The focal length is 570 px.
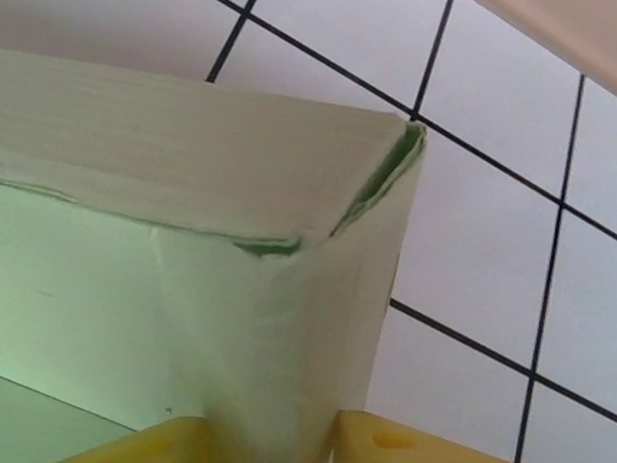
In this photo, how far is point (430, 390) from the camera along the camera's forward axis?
0.844 ft

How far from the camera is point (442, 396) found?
0.26 m

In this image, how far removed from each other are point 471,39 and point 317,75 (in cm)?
10.9

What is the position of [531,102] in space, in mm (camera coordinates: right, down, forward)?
(128, -74, 341)

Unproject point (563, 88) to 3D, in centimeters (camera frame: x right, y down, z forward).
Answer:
(15.3, -8.6, 35.6)

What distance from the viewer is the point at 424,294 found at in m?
0.27

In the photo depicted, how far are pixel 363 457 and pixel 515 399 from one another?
22.6 centimetres

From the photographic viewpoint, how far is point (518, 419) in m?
0.27

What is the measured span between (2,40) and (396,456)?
225 millimetres

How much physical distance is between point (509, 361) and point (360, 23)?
0.612 ft

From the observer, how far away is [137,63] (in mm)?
241

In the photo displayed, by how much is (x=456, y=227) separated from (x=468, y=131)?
0.06 meters

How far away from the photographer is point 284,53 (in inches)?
10.87

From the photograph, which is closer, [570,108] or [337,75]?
[337,75]

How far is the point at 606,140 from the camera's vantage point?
1.181ft

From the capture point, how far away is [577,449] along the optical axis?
0.28 meters

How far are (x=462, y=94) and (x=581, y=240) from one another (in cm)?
10.4

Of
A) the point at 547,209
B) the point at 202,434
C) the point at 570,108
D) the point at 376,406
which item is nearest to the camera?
the point at 202,434

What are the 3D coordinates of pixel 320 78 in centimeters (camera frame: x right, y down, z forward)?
(0.5, -7.5, 28.1)

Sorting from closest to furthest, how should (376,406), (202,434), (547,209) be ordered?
(202,434)
(376,406)
(547,209)

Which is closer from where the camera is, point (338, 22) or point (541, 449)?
point (541, 449)

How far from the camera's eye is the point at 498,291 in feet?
0.95

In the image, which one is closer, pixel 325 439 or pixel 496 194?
pixel 325 439
